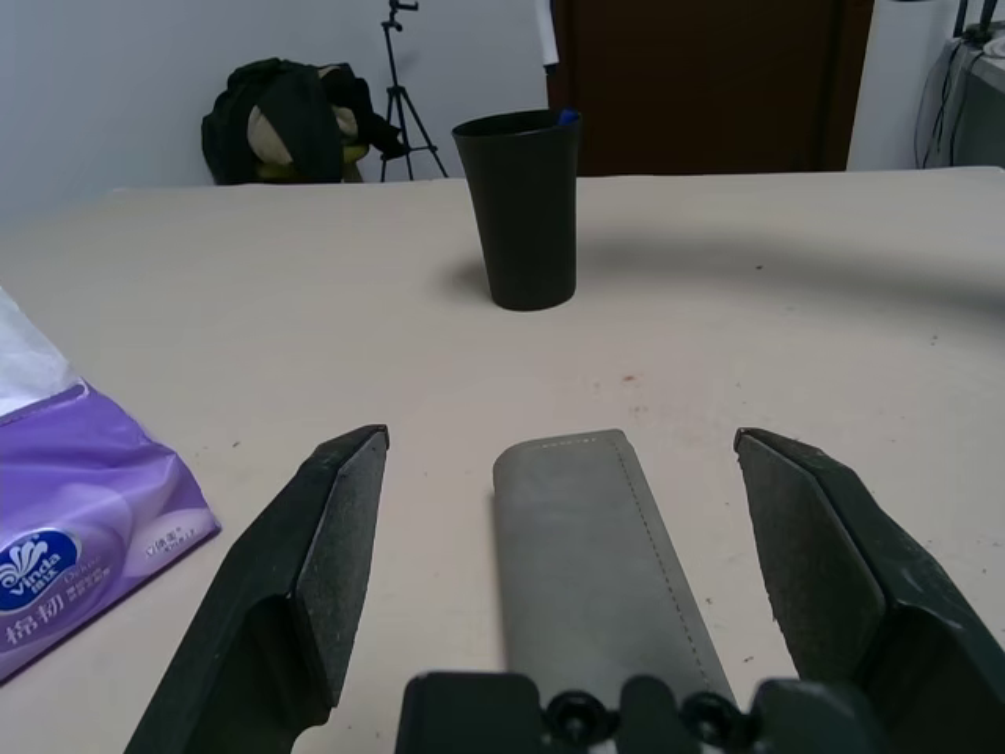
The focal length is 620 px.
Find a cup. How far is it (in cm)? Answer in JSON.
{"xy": [522, 206], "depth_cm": 37.2}
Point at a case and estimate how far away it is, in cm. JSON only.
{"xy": [605, 550], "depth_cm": 19.7}
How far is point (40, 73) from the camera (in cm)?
127.2
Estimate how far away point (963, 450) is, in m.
0.25
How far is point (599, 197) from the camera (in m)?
0.63
